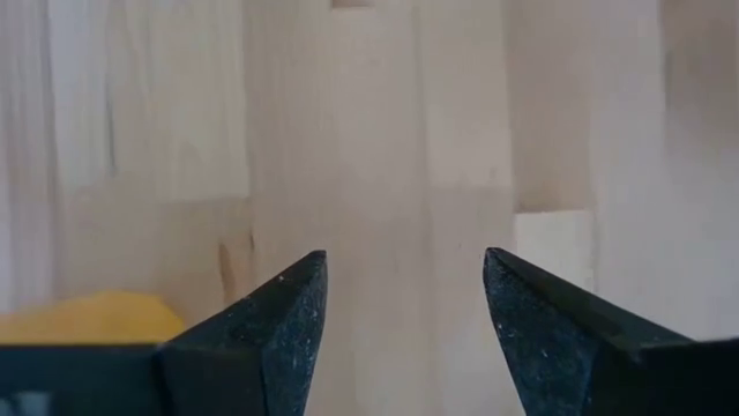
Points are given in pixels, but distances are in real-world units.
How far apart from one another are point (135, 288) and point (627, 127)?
0.920 feet

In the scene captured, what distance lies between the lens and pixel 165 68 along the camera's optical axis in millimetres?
191

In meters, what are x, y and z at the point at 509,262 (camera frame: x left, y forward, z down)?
(-0.034, 0.091, 0.013)

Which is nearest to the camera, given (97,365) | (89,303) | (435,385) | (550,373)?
(97,365)

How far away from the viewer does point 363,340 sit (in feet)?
0.654

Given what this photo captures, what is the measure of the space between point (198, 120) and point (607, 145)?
0.734 ft

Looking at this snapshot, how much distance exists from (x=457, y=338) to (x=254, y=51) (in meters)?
0.186

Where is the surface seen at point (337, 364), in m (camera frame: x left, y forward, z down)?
(0.016, 0.198, 0.083)

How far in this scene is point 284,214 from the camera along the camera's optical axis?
0.196m

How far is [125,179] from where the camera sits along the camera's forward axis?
0.190 m

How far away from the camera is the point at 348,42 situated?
0.652 feet

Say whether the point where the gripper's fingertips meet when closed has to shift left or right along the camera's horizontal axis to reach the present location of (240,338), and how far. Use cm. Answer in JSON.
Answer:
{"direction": "left", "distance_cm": 3.1}

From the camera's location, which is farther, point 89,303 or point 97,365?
point 89,303

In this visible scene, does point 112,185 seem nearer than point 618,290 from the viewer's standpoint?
Yes

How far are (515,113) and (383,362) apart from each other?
15.3cm

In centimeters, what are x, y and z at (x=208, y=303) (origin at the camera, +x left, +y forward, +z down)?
(8.3, 19.3, 4.9)

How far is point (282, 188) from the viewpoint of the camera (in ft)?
0.643

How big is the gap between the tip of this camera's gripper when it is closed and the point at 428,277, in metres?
0.098

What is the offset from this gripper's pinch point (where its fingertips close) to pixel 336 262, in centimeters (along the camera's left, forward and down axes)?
(2.7, 8.9, 1.0)

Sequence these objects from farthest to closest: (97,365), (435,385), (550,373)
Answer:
(435,385), (550,373), (97,365)

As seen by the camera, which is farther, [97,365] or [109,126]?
[109,126]

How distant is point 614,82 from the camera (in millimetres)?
211

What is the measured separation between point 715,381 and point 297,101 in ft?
0.618

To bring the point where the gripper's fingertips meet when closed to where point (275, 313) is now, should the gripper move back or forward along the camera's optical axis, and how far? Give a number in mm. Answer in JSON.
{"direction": "back", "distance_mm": 40}

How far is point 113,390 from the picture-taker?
38 millimetres

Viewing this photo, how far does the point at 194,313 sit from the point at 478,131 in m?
0.178

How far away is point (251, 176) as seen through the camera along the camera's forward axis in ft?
0.639
